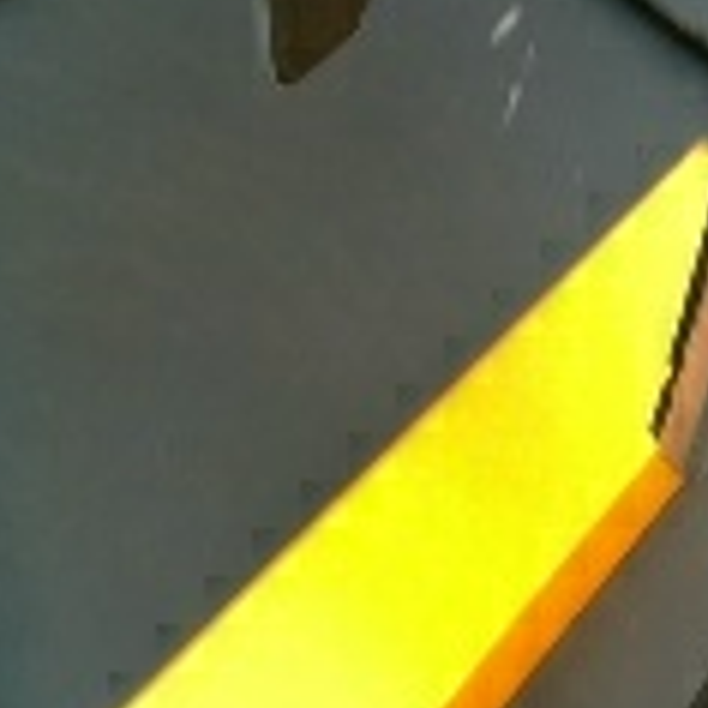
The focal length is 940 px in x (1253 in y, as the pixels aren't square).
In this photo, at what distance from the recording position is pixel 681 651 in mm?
209

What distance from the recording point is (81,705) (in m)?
0.204

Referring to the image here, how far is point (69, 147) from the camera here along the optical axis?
28.7 centimetres

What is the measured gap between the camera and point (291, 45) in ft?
0.491

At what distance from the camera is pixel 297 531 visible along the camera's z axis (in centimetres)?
22.4

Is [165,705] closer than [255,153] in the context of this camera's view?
Yes

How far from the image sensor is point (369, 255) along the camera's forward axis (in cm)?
26.7

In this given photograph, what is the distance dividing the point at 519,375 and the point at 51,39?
0.619 feet

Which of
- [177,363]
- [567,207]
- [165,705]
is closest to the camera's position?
[165,705]

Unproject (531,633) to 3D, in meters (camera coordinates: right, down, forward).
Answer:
(0.036, 0.043, 0.189)

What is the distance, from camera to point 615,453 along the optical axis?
19.1 centimetres

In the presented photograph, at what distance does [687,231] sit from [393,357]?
3.09 inches

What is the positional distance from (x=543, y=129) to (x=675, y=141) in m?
0.042

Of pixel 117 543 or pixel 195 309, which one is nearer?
pixel 117 543

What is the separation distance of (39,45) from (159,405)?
0.119 meters

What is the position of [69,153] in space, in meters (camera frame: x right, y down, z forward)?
(-0.084, -0.044, 0.286)

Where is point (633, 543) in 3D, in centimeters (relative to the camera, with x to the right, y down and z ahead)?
(6.7, 3.4, 22.0)

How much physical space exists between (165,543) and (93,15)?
6.13 inches

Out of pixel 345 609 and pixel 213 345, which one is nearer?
pixel 345 609

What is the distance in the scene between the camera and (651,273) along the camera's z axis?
216 mm

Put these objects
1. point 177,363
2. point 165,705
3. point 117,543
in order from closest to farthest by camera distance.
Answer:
point 165,705 → point 117,543 → point 177,363

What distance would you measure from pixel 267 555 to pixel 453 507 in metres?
0.055

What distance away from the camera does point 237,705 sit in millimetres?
165
